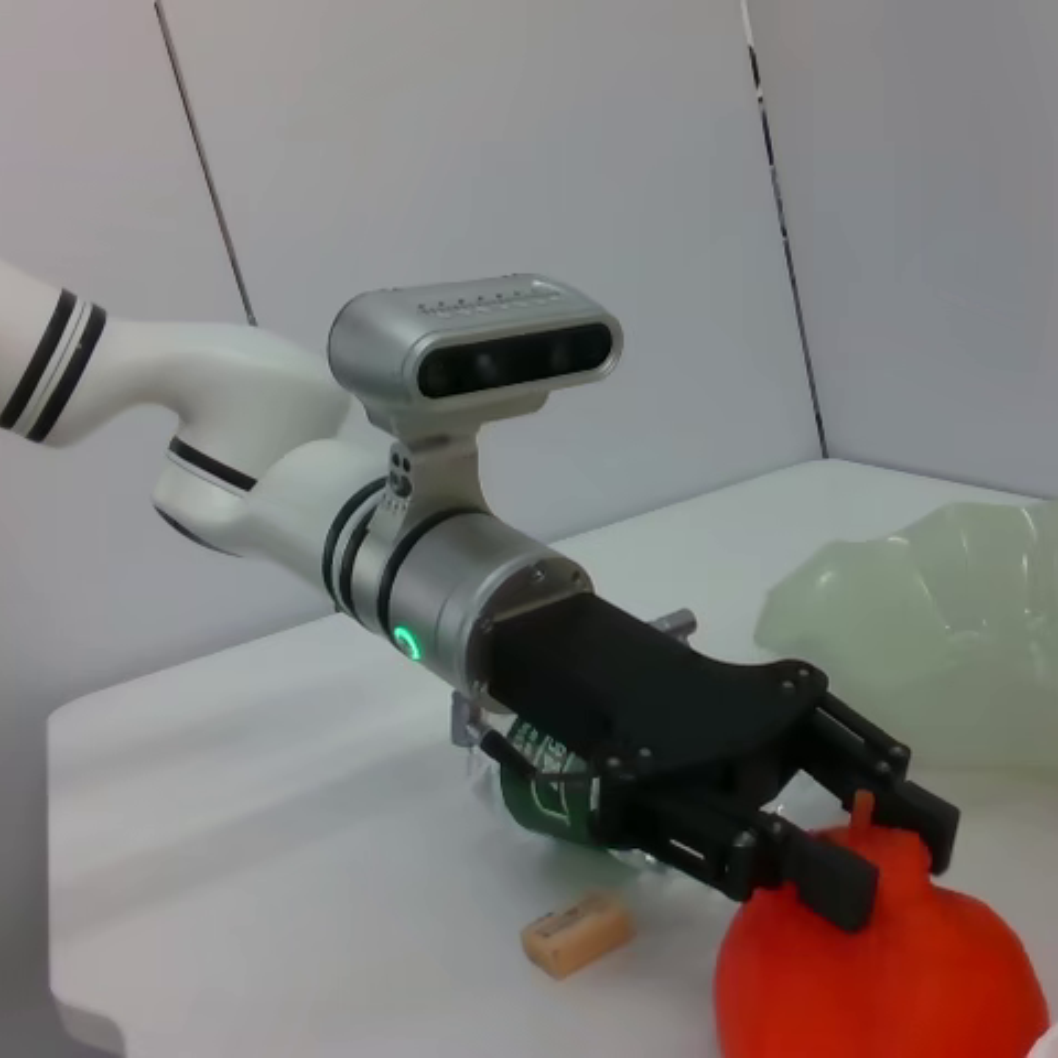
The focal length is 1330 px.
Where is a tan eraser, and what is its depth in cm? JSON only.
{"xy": [569, 937], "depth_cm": 44.9}
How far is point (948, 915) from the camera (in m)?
0.340
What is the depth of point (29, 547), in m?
0.866
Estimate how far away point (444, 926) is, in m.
0.496
